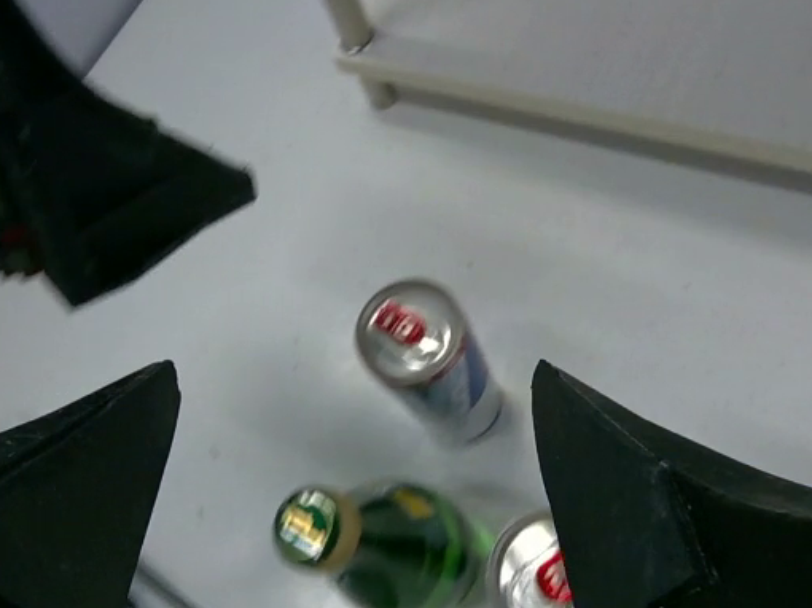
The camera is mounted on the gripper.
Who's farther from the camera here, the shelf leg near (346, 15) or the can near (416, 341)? That's the shelf leg.
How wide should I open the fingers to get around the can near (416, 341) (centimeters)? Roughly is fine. Approximately 4 centimeters.
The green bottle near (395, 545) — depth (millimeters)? Roughly 246 millimeters.
